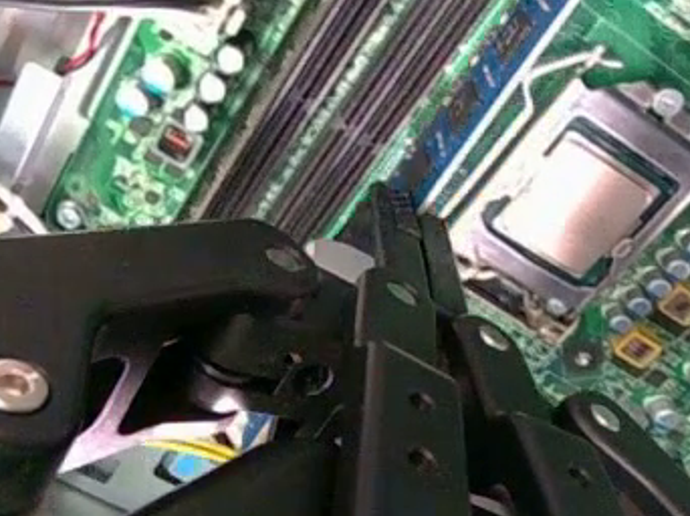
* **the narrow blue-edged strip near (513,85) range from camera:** 198 millimetres
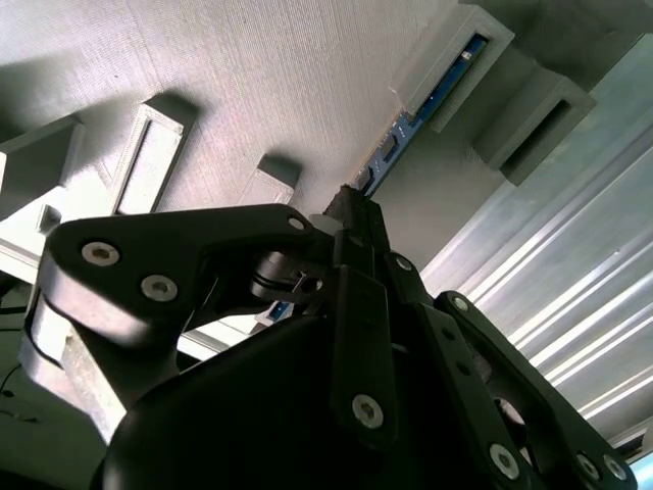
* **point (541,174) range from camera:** 170 millimetres
